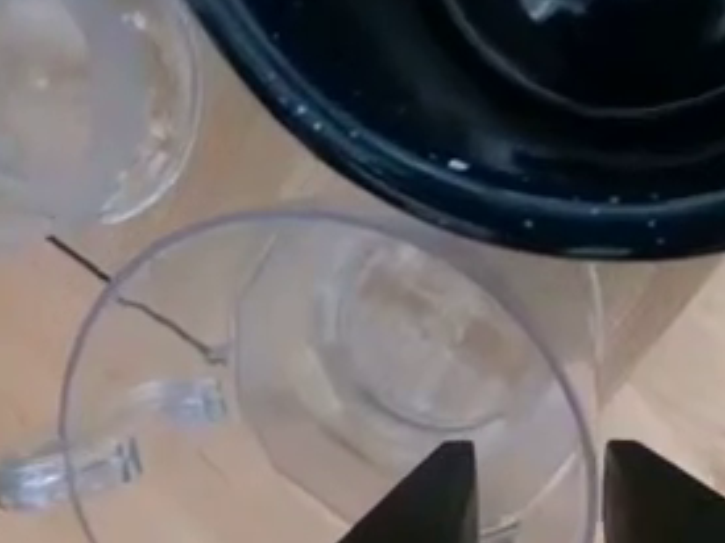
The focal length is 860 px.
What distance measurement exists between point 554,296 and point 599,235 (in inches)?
5.28

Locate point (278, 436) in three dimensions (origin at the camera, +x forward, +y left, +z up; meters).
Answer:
(0.251, 0.023, -0.048)

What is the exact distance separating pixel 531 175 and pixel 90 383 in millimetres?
206

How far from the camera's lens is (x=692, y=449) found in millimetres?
221

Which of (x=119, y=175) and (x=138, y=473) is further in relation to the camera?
(x=138, y=473)

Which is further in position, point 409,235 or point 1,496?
point 1,496

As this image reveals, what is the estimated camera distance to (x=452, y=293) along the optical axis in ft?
0.728

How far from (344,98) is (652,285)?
144mm

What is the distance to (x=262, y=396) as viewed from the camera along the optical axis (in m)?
0.249

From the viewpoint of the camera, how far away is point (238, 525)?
0.867 feet

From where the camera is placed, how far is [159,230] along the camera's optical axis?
0.252m

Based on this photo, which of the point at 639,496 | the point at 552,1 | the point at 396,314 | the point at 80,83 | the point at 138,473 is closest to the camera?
the point at 639,496

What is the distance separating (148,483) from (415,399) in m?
0.093

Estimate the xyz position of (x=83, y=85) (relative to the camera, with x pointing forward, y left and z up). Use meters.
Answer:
(0.201, 0.061, 0.041)

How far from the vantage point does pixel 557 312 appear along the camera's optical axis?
21.8 cm

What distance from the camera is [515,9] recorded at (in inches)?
6.77

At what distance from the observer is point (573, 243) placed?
87mm

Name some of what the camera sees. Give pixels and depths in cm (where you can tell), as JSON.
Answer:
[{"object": "clear handled cup", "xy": [333, 428]}, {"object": "dark navy mug", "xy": [663, 32], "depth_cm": 16.5}]
